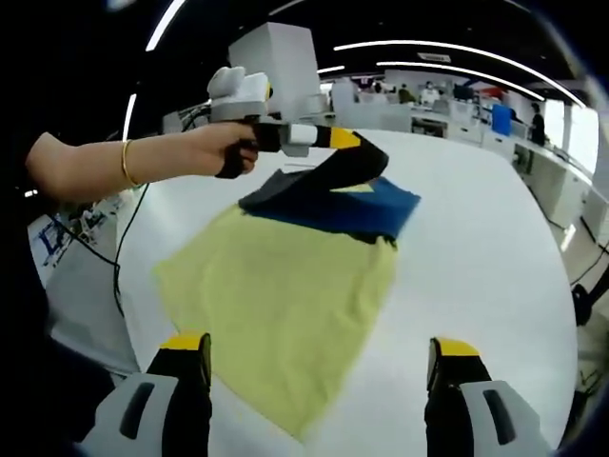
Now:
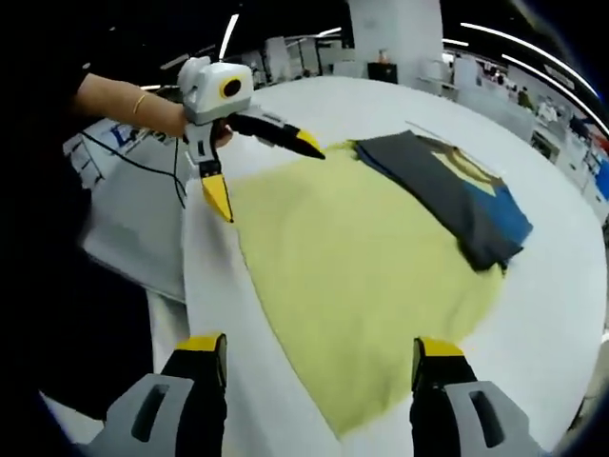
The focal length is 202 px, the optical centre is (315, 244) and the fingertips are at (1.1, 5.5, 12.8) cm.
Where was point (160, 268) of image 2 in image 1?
[114, 355]
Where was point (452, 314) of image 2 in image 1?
[354, 297]
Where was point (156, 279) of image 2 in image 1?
[113, 362]
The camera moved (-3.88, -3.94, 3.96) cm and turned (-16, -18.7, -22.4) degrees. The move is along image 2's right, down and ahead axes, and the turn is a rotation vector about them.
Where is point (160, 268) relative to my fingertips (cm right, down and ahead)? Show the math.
Same point in image 1: (114, 355)
Lens distortion: too large to triangulate
Depth ≈ 21.1 cm
Right of the camera ≈ -20.7 cm
Down from the camera ≈ 3.1 cm
Offset = (right, down, depth) - fingertips = (-20.7, 3.1, 21.1) - (1.1, 5.5, 12.8) = (-21.8, -2.4, 8.3) cm
Between the fingers? no
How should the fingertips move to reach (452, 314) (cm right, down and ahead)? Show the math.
Same point in image 1: (354, 297)
Lens distortion: too large to triangulate
Depth ≈ 14.7 cm
Right of the camera ≈ 12.6 cm
Down from the camera ≈ 6.4 cm
Offset = (right, down, depth) - fingertips = (12.6, 6.4, 14.7) - (1.1, 5.5, 12.8) = (11.5, 0.9, 1.9) cm
Between the fingers? no
